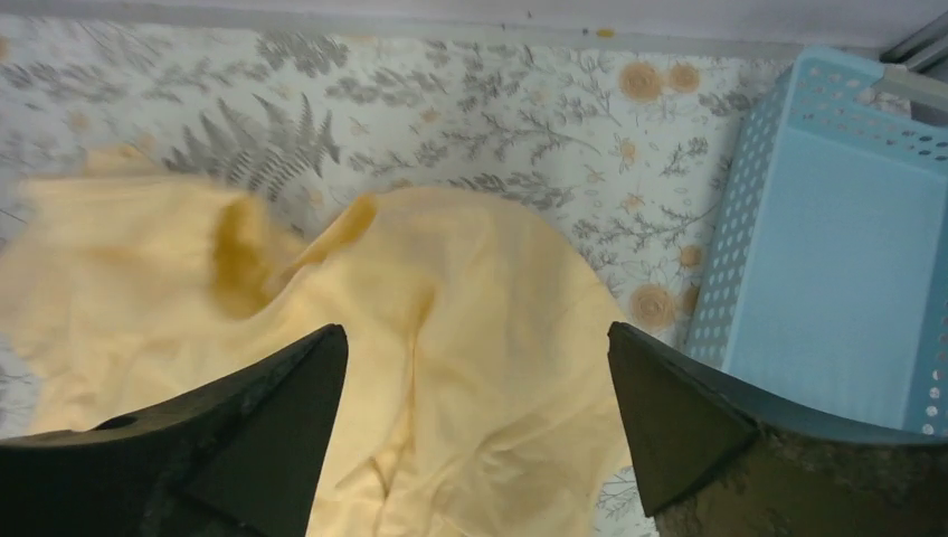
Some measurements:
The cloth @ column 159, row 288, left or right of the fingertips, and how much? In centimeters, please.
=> left 18.5
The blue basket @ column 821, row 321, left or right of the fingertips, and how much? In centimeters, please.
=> right 29.0
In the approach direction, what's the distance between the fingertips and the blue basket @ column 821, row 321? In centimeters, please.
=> 14.7
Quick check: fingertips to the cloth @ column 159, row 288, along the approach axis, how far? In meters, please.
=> 0.090
